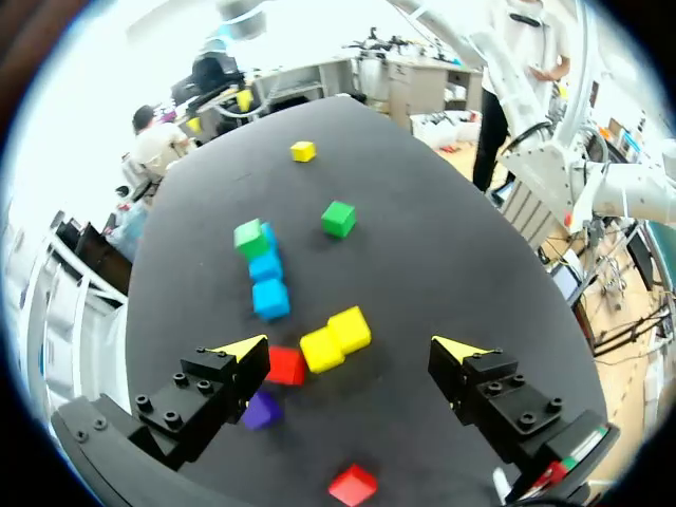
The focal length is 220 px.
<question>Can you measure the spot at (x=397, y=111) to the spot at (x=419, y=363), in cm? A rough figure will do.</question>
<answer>223</answer>
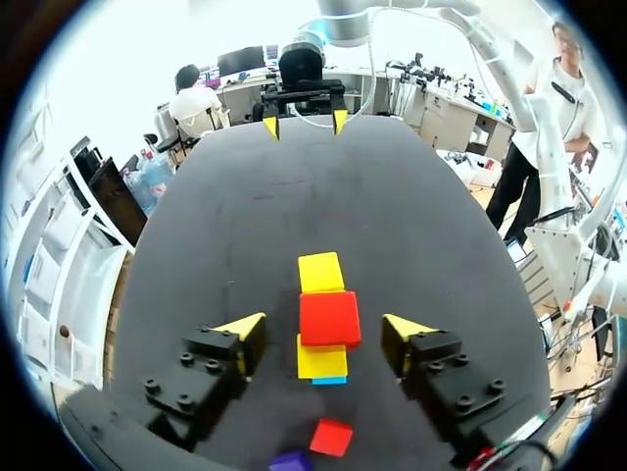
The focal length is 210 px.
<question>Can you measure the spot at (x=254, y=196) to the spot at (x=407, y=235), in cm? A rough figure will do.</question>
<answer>26</answer>
